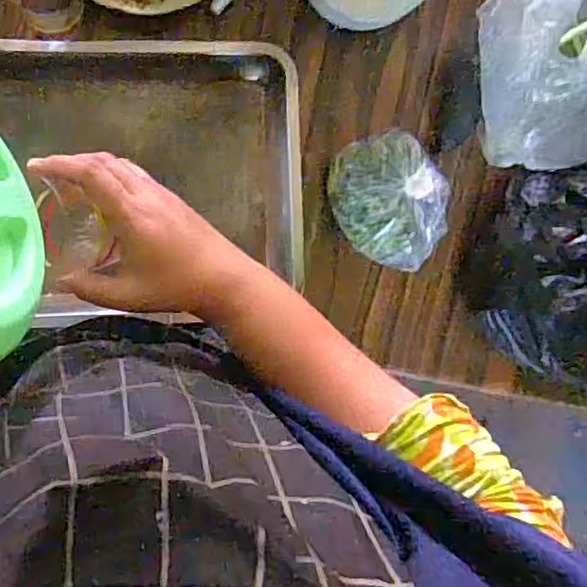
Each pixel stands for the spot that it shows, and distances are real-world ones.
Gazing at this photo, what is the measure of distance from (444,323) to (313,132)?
258 mm

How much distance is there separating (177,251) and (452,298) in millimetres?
447

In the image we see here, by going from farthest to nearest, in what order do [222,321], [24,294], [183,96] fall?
1. [183,96]
2. [222,321]
3. [24,294]

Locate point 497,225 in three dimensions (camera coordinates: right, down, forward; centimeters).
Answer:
(21.5, -7.9, 72.7)

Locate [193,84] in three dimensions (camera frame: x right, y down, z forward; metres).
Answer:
(-0.109, -0.230, 0.652)

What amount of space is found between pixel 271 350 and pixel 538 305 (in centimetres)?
41.8

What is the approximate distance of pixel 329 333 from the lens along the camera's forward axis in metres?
0.417

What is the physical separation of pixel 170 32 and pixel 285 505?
0.518 m

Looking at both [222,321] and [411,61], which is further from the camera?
[411,61]

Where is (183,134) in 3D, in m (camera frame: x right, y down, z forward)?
(-0.121, -0.177, 0.664)

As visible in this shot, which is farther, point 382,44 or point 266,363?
point 382,44

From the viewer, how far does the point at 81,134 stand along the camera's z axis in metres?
0.633

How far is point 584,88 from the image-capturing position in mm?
599

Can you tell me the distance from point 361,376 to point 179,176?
14.01 inches

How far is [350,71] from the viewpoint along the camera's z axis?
69.5 centimetres

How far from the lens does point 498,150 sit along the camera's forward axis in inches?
26.27

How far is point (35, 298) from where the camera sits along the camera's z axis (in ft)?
1.029

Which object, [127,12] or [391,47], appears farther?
[391,47]

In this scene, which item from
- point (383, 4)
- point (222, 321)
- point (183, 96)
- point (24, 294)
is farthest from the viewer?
point (183, 96)

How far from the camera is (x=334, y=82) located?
690 millimetres

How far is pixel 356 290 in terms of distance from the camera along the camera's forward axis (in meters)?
0.725

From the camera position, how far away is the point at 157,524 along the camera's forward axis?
0.787ft

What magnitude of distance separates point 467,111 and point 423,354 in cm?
27.6
